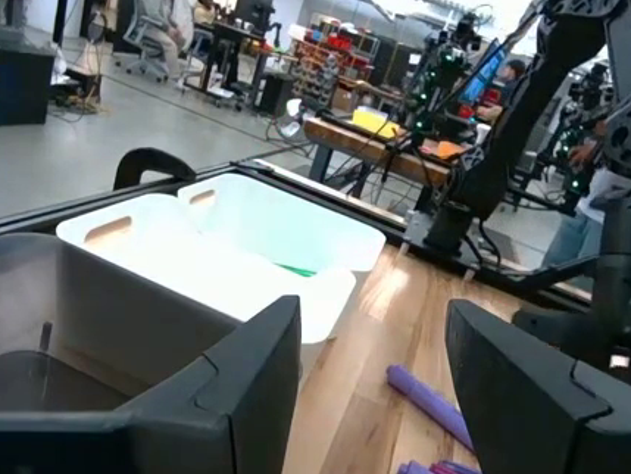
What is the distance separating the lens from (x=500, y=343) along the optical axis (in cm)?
8.0

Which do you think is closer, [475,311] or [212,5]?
[475,311]

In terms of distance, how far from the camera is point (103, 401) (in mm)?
321

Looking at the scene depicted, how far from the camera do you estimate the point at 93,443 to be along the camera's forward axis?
0.035 meters

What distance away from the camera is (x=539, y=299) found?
0.707m

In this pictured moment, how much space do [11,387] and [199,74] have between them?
190.07 inches

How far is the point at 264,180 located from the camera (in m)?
0.798

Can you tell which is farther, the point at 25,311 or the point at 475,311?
the point at 25,311

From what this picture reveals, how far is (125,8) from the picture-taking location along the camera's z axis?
4.333 metres

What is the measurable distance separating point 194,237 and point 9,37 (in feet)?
11.835

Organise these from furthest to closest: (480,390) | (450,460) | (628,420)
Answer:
(450,460) > (480,390) > (628,420)

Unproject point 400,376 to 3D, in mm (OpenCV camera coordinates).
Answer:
(71, 115, 391)

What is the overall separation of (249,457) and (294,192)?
2.407ft

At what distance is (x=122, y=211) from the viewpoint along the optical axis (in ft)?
1.270

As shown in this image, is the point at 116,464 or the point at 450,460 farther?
the point at 450,460

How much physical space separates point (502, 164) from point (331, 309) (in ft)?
1.469

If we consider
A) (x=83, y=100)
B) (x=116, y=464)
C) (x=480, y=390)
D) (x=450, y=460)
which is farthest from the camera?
(x=83, y=100)

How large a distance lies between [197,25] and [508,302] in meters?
4.544

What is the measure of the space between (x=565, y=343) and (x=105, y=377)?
34.3 centimetres

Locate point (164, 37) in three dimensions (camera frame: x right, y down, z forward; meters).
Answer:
(-1.360, -1.799, 4.360)

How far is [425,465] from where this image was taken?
0.324 metres

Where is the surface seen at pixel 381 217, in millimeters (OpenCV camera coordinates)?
(112, -33, 794)

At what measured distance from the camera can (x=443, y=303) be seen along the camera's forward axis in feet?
1.871
